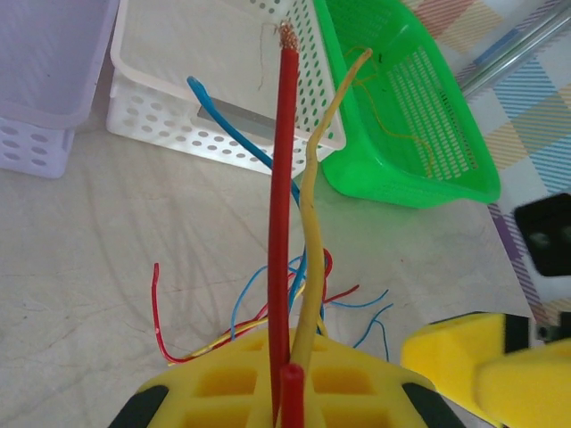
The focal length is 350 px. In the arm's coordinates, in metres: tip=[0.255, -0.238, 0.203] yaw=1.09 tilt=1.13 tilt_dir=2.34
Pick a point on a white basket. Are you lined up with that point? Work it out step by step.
White basket: pixel (219, 42)
Spot straight below the gripper: (121, 403)
Gap right in the picture ≈ 0.017 m
Gap up in the picture ≈ 0.388 m
Picture right, in the arm's axes = (cos(yaw), sin(yaw)) = (cos(1.09), sin(1.09)) = (0.462, 0.887)
Picture up, in the arm's axes = (-sin(yaw), cos(yaw)) = (-0.887, 0.462)
Move = gap right × picture right + gap up × picture up = 0.017 × (0.462, 0.887) + 0.388 × (-0.887, 0.462) = (-0.336, 0.194) m
Target = tip + move = (0.255, -0.238) + (-0.336, 0.194) = (-0.081, -0.044) m
Distance to move = √((-0.336)² + 0.194²) = 0.388 m
Lined up (within 0.02 m)? 0.388 ≥ 0.02, so no
